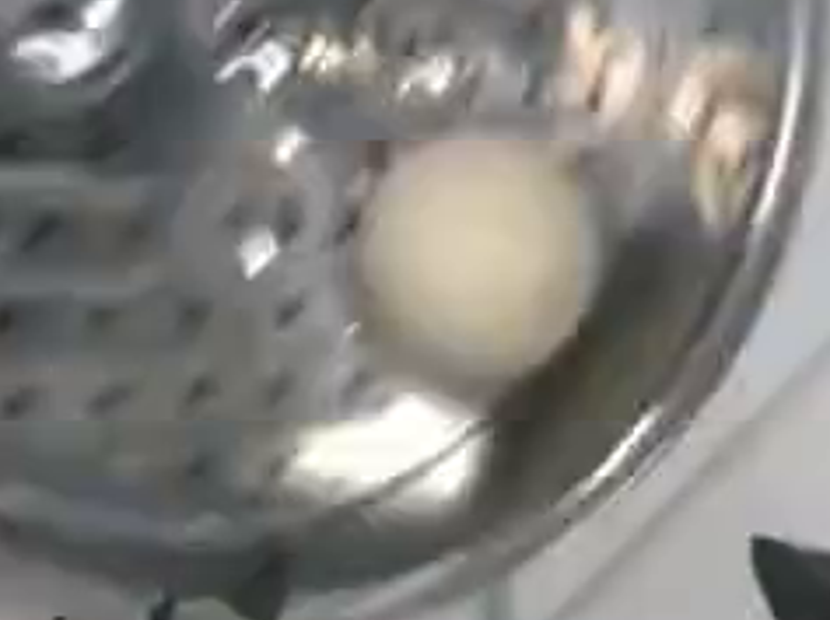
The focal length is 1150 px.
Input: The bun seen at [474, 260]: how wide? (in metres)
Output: 0.070 metres.
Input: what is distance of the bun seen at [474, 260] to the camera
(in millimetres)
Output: 319 millimetres.
